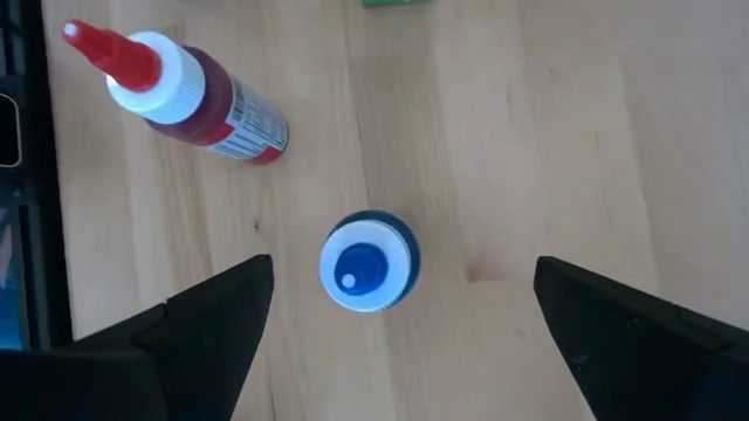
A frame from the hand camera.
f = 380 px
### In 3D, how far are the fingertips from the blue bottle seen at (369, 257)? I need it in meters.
0.013

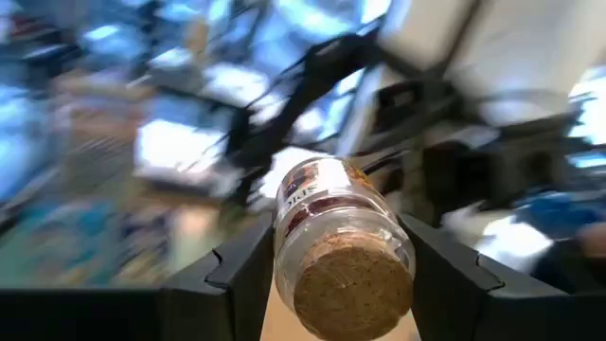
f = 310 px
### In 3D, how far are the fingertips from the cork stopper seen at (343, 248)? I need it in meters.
0.034

